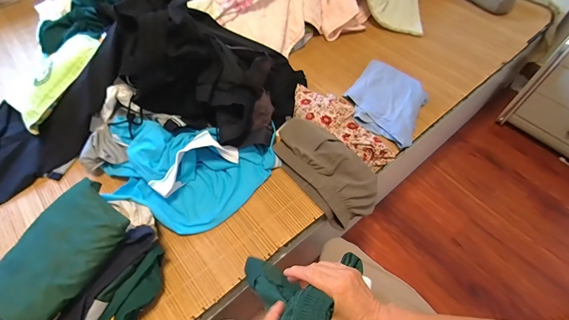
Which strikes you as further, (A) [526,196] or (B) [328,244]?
(A) [526,196]

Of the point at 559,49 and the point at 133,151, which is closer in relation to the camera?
the point at 133,151

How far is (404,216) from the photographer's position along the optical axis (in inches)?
48.11

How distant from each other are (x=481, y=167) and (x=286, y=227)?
3.528ft

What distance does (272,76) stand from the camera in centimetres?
86.3

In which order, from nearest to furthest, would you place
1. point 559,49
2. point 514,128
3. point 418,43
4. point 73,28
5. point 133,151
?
point 133,151, point 73,28, point 418,43, point 559,49, point 514,128

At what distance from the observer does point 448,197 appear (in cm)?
126.8

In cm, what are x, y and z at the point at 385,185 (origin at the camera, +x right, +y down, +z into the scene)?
(47.7, 12.0, 143.7)

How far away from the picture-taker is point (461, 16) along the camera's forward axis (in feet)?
4.179

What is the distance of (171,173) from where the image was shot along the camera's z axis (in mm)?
720

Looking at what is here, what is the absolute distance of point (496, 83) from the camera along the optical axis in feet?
5.399

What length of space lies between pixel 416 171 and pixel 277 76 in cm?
80.5

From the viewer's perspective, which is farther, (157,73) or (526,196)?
(526,196)

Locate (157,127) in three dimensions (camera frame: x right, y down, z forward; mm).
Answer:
(-311, -80, 746)

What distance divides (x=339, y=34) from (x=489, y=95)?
108.8cm

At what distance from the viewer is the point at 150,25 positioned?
0.609 meters

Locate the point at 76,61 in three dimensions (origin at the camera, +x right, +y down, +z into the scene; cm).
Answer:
(-50.0, -23.6, 73.5)

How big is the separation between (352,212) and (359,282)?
15.08 inches

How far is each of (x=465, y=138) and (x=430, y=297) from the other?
0.794 meters

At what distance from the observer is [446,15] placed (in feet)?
4.112

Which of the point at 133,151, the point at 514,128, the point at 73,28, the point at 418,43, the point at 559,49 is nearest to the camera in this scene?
the point at 133,151

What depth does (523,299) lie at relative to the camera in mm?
1047

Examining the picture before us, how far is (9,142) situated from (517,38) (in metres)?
1.755
